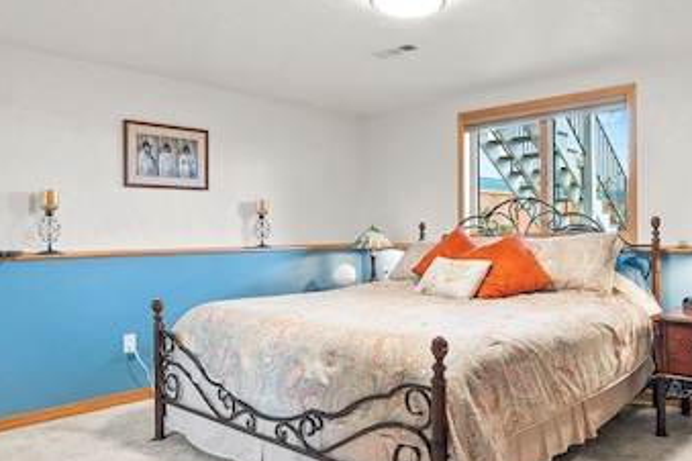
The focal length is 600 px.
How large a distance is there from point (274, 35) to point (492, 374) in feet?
7.82

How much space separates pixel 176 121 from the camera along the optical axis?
4603mm

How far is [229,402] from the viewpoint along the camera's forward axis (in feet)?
9.55

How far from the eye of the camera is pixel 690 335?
113 inches

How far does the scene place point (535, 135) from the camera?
5.13 m

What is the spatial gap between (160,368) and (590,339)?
7.33 ft

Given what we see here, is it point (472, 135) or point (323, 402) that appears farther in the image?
point (472, 135)

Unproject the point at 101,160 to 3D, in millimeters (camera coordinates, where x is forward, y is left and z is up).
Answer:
(4277, 1586, 468)

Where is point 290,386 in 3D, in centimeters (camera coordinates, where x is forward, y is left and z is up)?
(254, 21, -65)

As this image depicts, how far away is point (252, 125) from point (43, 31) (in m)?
1.68

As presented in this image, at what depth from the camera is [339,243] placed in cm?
560

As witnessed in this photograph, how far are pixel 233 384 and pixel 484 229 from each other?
252 centimetres

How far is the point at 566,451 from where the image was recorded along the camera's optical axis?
270 cm

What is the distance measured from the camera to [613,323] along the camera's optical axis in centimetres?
284

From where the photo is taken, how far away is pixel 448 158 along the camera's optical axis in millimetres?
4944

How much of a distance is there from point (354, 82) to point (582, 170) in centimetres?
225

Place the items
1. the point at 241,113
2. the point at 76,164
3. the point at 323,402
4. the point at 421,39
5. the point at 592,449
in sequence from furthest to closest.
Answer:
the point at 241,113, the point at 76,164, the point at 421,39, the point at 592,449, the point at 323,402

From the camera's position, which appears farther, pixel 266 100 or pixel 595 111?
pixel 266 100

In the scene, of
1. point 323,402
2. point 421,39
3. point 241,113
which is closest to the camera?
point 323,402

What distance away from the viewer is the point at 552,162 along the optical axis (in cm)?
444

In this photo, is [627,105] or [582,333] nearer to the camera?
[582,333]

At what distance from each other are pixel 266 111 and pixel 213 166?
0.69m

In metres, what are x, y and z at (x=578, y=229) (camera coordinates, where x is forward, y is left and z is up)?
(4.15, -1.71, 0.01)
